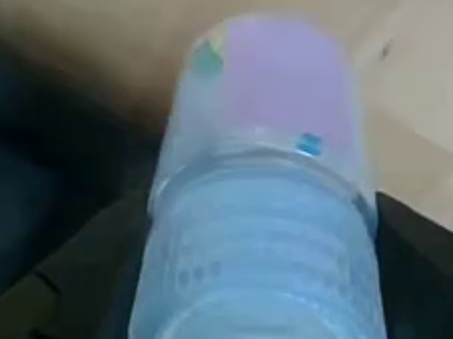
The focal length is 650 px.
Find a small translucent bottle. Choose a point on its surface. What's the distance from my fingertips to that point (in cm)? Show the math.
Where the fingertips would meet: pixel (257, 228), depth ≈ 11.0 cm
Small translucent bottle: pixel (256, 258), depth ≈ 7.7 cm
Forward = object depth - fingertip depth = 7.7 - 11.0 = -3.3 cm
Right of the fingertips ≈ -0.3 cm
Down from the fingertips ≈ -0.2 cm
Distance = sqrt(forward^2 + right^2 + down^2) = sqrt((-3.3)^2 + (-0.3)^2 + (-0.2)^2) = 3.3 cm
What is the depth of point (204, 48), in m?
0.12
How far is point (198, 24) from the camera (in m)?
0.19
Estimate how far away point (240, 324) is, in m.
0.08
